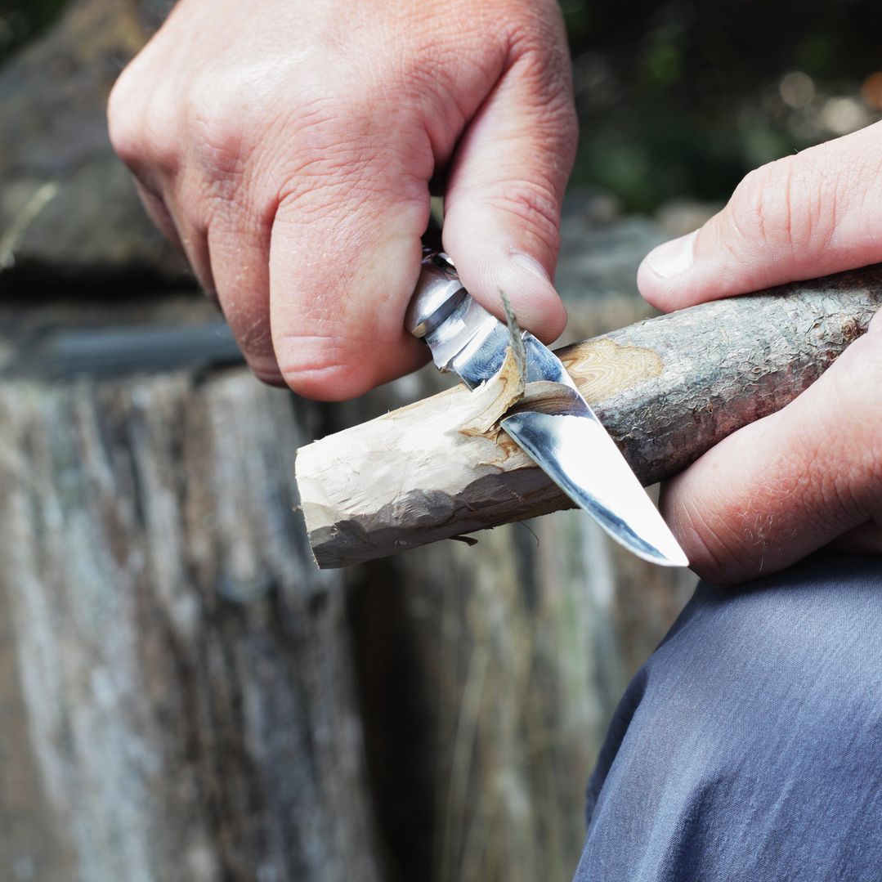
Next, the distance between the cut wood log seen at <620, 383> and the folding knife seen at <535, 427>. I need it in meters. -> 0.021
